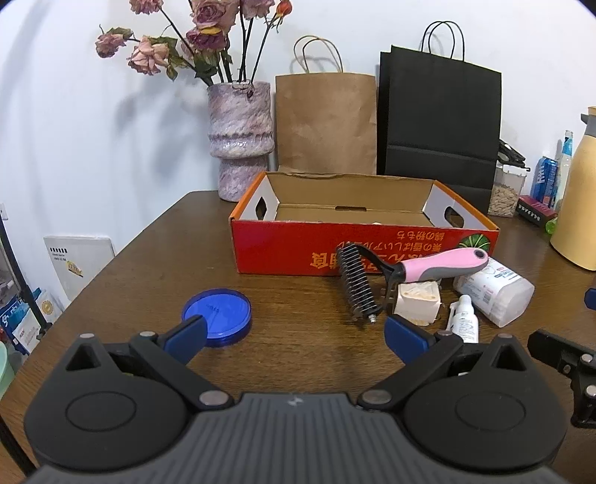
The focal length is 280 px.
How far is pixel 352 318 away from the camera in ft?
0.773

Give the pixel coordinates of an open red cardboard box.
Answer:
(335, 250)

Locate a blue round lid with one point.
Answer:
(218,311)

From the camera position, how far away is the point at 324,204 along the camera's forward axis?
512 mm

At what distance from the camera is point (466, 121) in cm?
42.7

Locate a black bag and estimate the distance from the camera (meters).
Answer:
(440, 123), 0.440 meters

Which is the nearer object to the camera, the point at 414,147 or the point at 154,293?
the point at 154,293

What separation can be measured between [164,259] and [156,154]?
0.409m

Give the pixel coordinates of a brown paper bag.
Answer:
(326, 123)

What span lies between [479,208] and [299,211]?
389mm

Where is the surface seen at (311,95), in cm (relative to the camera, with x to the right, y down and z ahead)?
(2.9, -30.4, 49.1)

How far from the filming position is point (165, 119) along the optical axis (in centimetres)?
57.7

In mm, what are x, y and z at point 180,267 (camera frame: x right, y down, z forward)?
(-151, 24, 340)

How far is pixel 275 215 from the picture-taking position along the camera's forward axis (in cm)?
47.0

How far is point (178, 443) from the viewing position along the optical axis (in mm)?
41

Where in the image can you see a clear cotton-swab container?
(495, 289)

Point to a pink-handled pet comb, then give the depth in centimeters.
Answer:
(440, 264), 24.4 centimeters

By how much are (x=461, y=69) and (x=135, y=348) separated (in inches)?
24.20

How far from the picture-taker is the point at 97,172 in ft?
2.137

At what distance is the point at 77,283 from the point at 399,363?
116.8 centimetres

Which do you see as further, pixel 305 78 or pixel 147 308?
pixel 305 78

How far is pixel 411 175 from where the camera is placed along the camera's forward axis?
49.0 centimetres

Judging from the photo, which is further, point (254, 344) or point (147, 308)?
point (147, 308)
